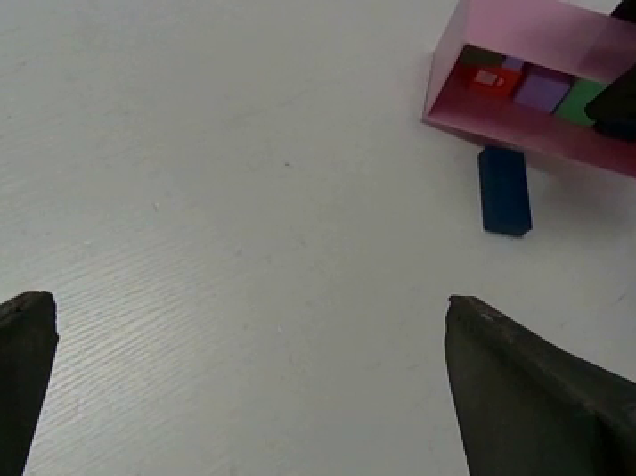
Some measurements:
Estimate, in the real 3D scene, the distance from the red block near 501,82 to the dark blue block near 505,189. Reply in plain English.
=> It comes to 81 mm.
